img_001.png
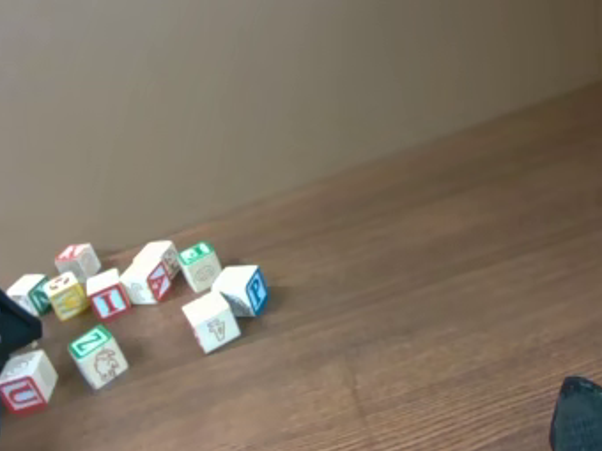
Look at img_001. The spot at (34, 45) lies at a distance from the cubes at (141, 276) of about 249mm.
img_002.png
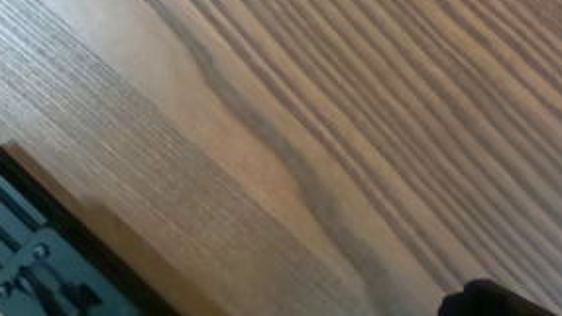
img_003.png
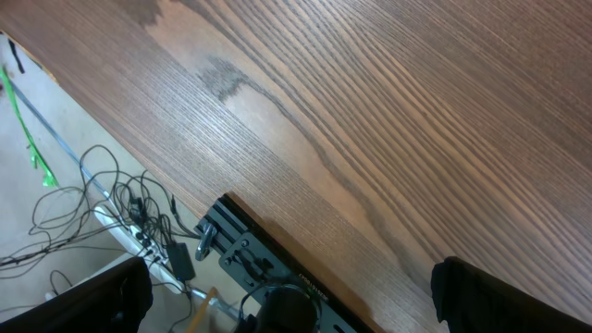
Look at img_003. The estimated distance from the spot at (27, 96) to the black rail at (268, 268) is 1969mm.
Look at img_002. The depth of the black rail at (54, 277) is 338mm.
